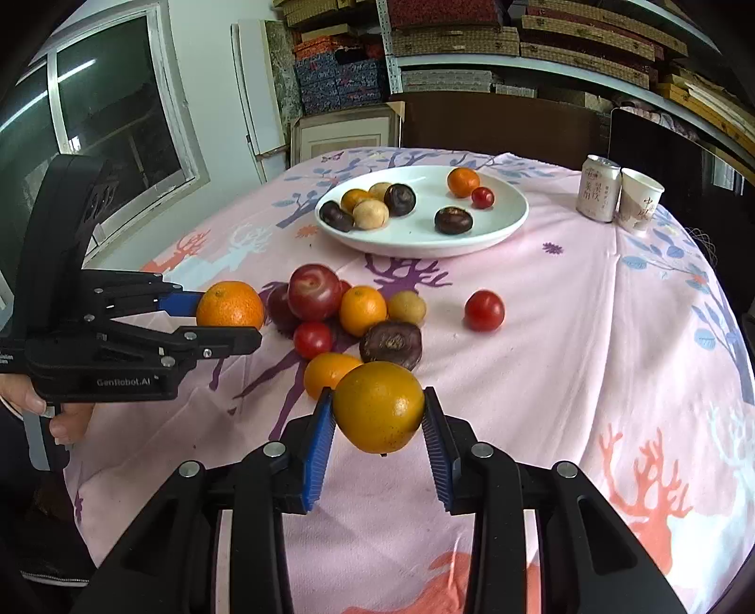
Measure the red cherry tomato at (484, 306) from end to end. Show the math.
Actual span ≈ 3.0 cm
Edges: (484, 290), (484, 331)
Span in pixels = 331 - 290 = 41 px
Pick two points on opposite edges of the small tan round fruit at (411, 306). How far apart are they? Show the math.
Actual span ≈ 2.9 cm
Edges: (388, 301), (426, 310)
Span in pixels = √((426 - 388)² + (310 - 301)²) = 39 px
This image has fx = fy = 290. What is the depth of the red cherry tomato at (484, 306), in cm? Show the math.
Depth = focal length · actual span / span in pixels = 290 · 3.0 / 41 = 21.2 cm
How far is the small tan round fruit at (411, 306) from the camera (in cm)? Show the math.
Depth = focal length · actual span / span in pixels = 290 · 2.9 / 39 = 21.6 cm
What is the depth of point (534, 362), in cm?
18.4
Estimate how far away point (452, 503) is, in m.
0.064
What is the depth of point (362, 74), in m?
1.029
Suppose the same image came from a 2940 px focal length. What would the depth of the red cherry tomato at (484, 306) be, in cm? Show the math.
Depth = focal length · actual span / span in pixels = 2940 · 3.0 / 41 = 215.1 cm
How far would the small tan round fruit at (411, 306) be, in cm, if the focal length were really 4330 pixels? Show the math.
Depth = focal length · actual span / span in pixels = 4330 · 2.9 / 39 = 322.0 cm
